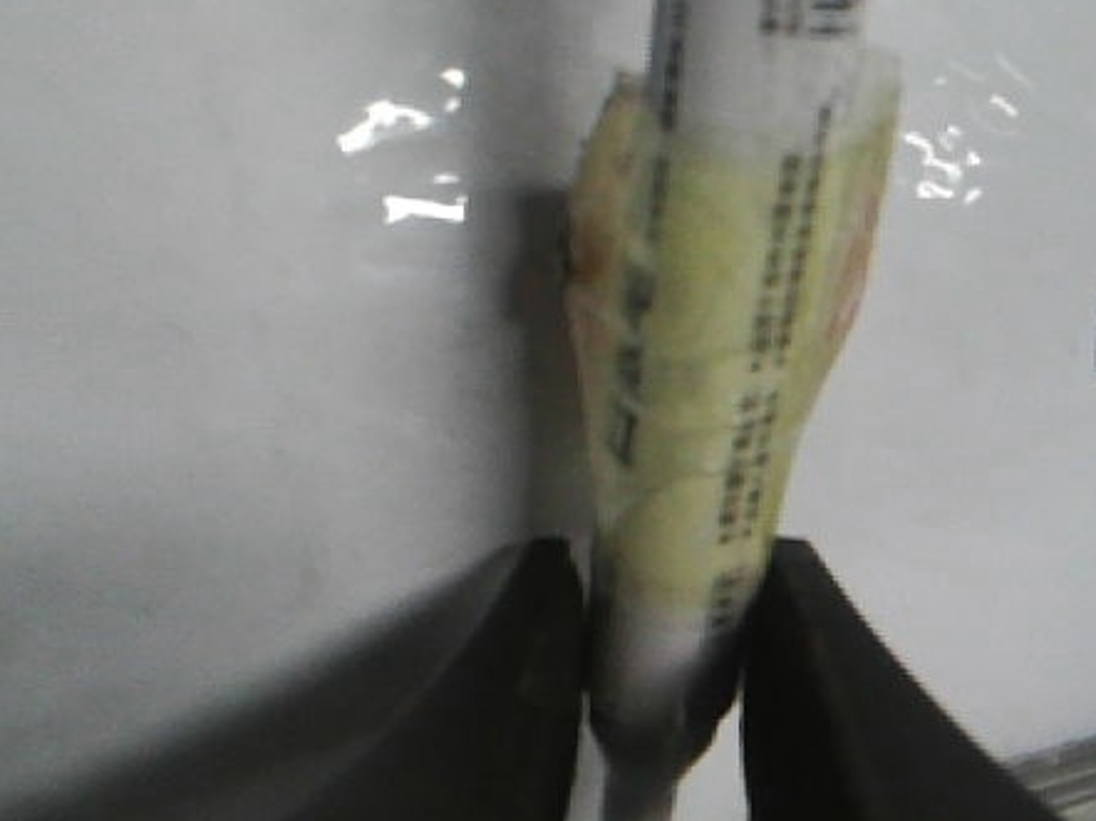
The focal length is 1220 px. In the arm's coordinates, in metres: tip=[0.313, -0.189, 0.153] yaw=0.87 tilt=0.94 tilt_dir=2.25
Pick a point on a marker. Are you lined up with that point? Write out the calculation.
Marker: at (730, 187)
Going straight down, the gripper lands at: (668, 628)
Offset right in the image ~ -0.008 m, after correcting for the viewing angle (in raw pixels, the point is right of the landing spot)
Offset up in the image ~ 0.021 m
Image right, in the arm's axes = (cos(yaw), sin(yaw)) = (cos(0.87), sin(0.87)) = (0.645, 0.764)
Image up, in the arm's axes = (-sin(yaw), cos(yaw)) = (-0.764, 0.645)
Move = offset right * image right + offset up * image up = -0.008 * (0.645, 0.764) + 0.021 * (-0.764, 0.645) = (-0.021, 0.007) m
Goal = tip + move = (0.313, -0.189) + (-0.021, 0.007) = (0.292, -0.182) m
Distance to move = sqrt((-0.021)**2 + 0.007**2) = 0.022 m
Lined up (within 0.02 m)? 0.022 >= 0.02, so no
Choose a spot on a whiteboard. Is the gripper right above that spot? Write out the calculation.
Whiteboard: at (256, 38)
Going straight down, the gripper lands at: (668, 628)
Offset right in the image ~ -0.045 m
Offset up in the image ~ 0.041 m
Image right, in the arm's axes = (cos(yaw), sin(yaw)) = (cos(0.87), sin(0.87)) = (0.645, 0.764)
Image up, in the arm's axes = (-sin(yaw), cos(yaw)) = (-0.764, 0.645)
Move = offset right * image right + offset up * image up = -0.045 * (0.645, 0.764) + 0.041 * (-0.764, 0.645) = (-0.060, -0.008) m
Goal = tip + move = (0.313, -0.189) + (-0.060, -0.008) = (0.253, -0.197) m
Distance to move = sqrt((-0.060)**2 + (-0.008)**2) = 0.061 m
Lined up (within 0.02 m)? 0.061 >= 0.02, so no
